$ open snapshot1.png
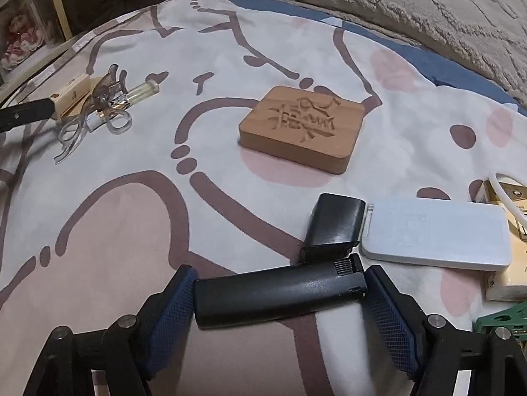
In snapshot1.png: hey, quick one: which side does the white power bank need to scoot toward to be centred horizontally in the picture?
left
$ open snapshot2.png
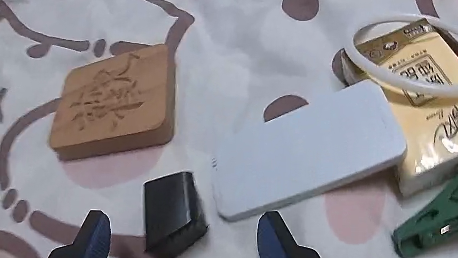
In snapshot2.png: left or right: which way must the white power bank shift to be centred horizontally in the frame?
left
